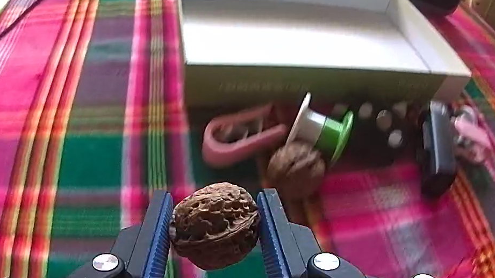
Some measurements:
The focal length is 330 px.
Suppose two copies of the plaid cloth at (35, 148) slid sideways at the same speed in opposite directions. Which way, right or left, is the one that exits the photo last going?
right
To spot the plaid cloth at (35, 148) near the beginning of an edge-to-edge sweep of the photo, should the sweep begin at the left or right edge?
left
